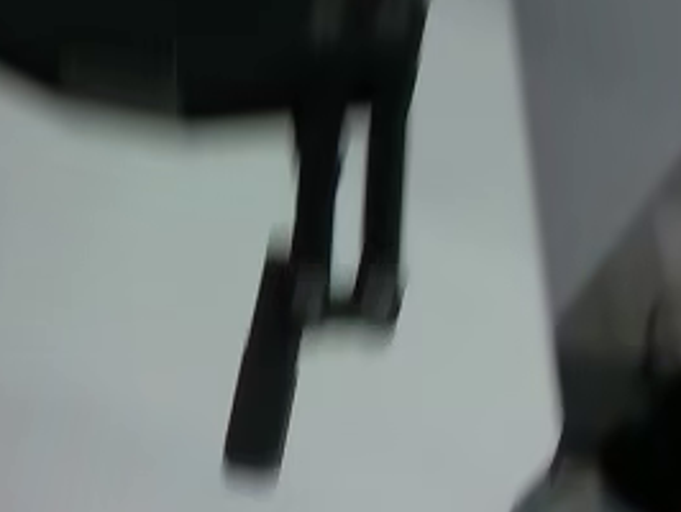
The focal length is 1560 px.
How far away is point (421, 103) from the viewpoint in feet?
2.152

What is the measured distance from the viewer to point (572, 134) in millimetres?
922

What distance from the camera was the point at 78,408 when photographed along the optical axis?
43.8 centimetres

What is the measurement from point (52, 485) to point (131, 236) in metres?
0.115

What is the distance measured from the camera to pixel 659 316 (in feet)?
6.410

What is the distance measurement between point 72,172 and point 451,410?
0.483 feet

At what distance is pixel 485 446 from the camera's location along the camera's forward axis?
1.663 feet

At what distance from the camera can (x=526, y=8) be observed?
0.869 meters

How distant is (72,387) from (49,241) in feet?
0.203

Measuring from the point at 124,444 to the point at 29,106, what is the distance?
151 mm

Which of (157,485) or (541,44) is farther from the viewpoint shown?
(541,44)

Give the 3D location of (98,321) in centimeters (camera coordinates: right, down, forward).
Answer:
(-7.3, 2.0, 46.9)

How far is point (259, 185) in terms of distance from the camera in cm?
56.0

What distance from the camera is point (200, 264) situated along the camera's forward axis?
0.511 m

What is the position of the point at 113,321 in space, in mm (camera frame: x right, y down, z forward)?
(-69, 20, 472)

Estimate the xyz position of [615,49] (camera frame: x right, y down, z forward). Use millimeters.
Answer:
(151, -115, 888)

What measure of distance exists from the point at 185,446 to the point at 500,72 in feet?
1.036

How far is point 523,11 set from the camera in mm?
870

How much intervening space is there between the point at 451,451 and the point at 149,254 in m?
0.114
